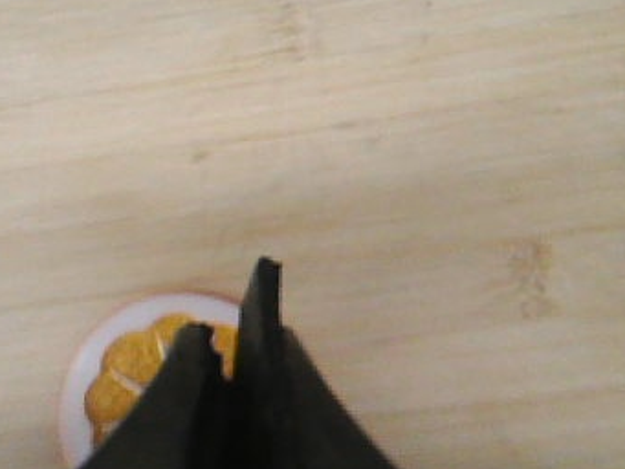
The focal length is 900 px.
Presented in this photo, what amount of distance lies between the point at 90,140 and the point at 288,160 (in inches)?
2.03

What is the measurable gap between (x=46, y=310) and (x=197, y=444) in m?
0.136

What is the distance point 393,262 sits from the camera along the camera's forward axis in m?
0.222

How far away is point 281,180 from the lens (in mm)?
226

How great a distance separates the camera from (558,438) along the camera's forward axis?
8.39 inches

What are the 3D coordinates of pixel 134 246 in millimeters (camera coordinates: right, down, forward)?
(-44, 3, 222)

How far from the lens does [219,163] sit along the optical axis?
0.227 meters

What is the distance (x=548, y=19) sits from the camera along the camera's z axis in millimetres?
236

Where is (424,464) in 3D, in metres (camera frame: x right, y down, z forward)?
(0.025, 0.052, 0.211)

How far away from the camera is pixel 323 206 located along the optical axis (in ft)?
0.736

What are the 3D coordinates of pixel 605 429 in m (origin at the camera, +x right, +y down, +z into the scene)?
(0.066, 0.044, 0.213)

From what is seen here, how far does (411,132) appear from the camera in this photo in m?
0.229

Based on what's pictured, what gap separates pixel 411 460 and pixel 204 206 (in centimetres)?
7.8

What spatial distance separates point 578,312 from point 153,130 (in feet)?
0.371

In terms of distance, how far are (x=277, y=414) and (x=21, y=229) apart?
0.478 ft

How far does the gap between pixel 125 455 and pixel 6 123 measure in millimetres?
163

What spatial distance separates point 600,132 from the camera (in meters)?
0.229

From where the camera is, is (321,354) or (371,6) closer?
(321,354)

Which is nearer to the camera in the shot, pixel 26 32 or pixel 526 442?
pixel 526 442

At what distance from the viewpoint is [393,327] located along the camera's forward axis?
0.218 metres

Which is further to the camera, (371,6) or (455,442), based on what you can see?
(371,6)
